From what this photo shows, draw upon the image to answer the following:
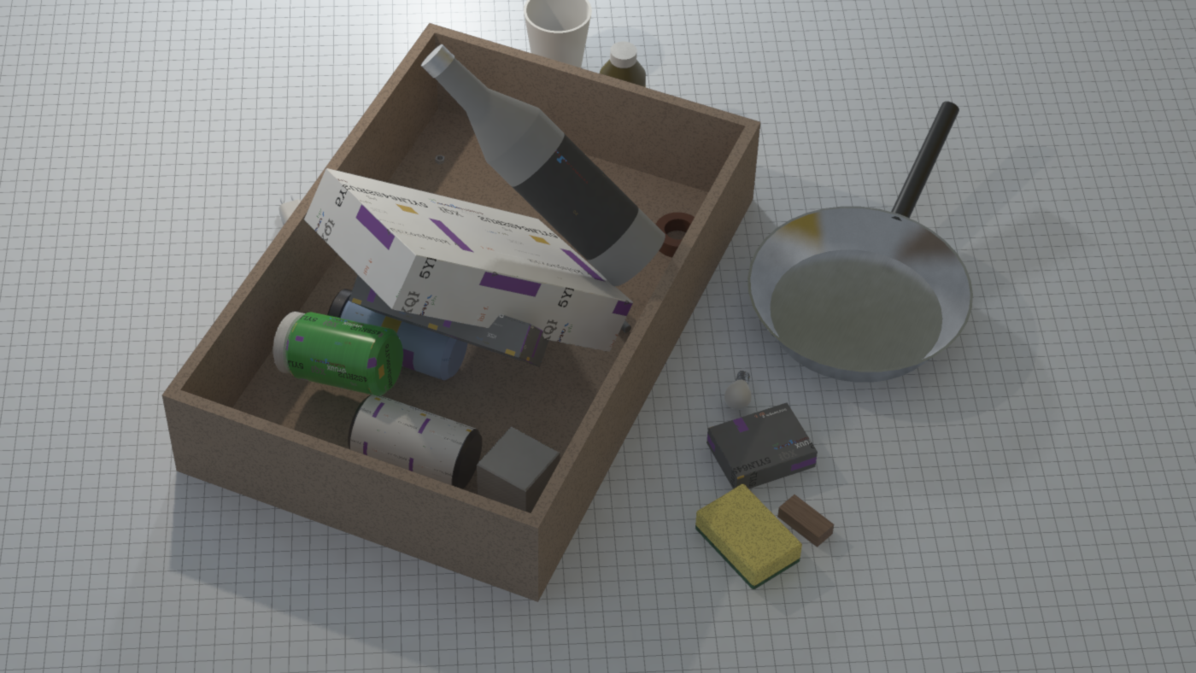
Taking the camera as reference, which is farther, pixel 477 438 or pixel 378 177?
pixel 378 177

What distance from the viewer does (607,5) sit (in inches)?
111.15

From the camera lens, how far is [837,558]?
7.483 ft

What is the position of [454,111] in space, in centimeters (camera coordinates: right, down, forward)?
(-16.7, -26.2, 268.4)

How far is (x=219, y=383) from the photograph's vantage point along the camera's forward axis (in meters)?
2.340

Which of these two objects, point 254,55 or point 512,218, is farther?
point 254,55

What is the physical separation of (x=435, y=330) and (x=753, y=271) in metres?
0.366

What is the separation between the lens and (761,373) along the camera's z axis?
95.98 inches

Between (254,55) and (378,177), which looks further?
(254,55)

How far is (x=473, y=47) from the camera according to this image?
2.596m

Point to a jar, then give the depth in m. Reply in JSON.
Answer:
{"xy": [338, 352], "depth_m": 2.302}

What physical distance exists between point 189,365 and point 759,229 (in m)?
0.674

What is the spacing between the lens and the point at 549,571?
224.6cm

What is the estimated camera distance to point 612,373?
2.276m

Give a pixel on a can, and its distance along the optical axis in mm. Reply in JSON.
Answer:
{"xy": [415, 440], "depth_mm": 2288}

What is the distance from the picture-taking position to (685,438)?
2.378 meters

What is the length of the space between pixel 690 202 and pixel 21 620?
870 mm

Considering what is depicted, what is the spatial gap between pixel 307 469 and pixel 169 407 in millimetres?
151

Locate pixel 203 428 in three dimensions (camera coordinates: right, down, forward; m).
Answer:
(-0.386, 0.090, 2.260)
